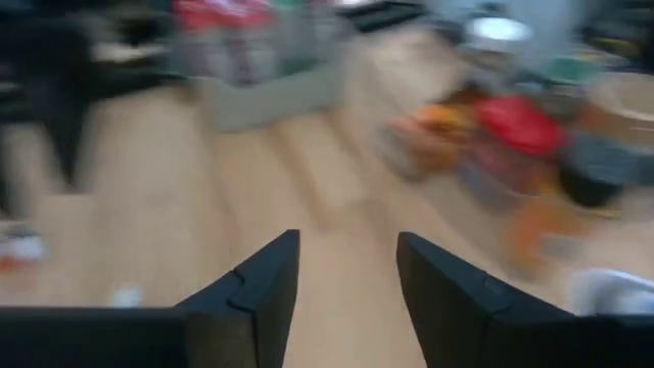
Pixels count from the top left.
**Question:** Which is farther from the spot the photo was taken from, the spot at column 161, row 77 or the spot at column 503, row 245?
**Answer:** The spot at column 161, row 77 is the more distant one.

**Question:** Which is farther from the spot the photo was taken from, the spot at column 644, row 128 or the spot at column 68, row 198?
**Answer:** The spot at column 68, row 198 is the more distant one.

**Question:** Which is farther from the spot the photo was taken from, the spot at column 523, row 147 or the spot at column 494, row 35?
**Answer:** The spot at column 494, row 35 is the more distant one.

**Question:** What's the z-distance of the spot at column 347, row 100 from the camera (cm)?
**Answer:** 43.9cm or so.

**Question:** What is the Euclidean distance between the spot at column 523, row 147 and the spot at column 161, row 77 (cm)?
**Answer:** roughly 46.9cm

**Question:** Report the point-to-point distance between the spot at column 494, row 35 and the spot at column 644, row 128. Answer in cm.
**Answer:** About 14.7cm, straight-line.

